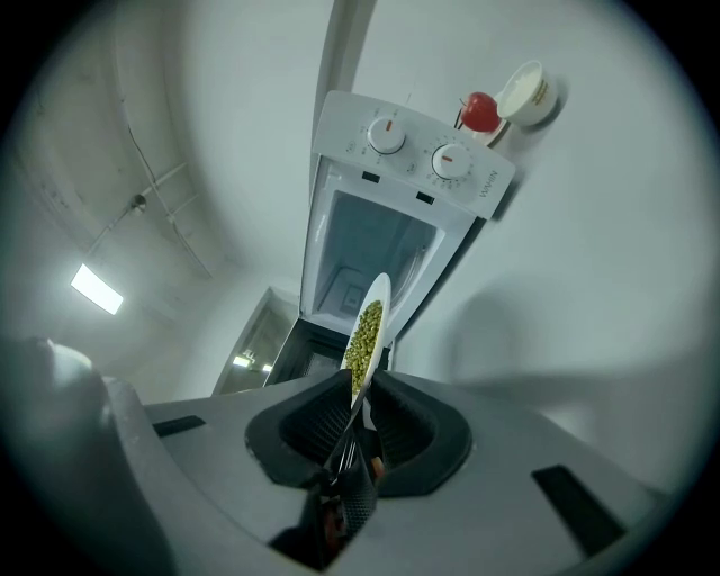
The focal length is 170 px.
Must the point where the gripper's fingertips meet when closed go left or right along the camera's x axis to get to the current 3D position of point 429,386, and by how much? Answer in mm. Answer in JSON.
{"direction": "right", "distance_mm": 44}

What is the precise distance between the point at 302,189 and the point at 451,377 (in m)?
1.471

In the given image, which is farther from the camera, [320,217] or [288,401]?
[320,217]

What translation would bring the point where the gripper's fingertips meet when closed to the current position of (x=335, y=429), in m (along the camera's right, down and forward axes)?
(-0.008, 0.036, -0.019)

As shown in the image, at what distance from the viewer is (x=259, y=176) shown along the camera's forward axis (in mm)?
1163

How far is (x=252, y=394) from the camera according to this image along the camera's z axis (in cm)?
6.5

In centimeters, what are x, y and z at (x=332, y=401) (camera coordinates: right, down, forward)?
(-1.5, 6.3, 8.3)

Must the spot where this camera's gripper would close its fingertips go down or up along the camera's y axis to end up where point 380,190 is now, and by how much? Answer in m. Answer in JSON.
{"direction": "up", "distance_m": 0.187}

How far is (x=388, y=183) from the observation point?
0.696 ft

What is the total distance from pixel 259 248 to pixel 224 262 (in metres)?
1.060

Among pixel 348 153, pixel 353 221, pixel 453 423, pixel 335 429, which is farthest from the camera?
pixel 353 221

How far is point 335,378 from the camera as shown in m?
0.092

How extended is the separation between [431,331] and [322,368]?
0.775 ft

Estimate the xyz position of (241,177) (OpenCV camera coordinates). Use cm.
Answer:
(-105.5, -97.4, 118.6)

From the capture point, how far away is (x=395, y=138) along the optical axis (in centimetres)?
14.7

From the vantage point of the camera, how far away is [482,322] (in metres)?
0.170

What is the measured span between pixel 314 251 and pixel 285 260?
1.998 metres

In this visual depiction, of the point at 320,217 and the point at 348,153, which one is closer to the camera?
the point at 348,153

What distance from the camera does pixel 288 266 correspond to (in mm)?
2148

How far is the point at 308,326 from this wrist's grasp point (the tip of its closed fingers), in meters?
0.301

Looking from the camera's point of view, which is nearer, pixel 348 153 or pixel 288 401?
pixel 288 401

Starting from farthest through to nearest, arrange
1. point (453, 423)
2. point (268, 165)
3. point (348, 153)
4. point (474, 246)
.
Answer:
1. point (268, 165)
2. point (474, 246)
3. point (348, 153)
4. point (453, 423)

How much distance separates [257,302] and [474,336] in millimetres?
2618

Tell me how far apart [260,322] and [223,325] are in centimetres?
151.9

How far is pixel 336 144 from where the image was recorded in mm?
168

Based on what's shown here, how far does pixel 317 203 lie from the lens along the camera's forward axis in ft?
0.793

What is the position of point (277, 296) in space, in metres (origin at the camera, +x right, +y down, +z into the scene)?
(-1.344, 0.165, 2.622)
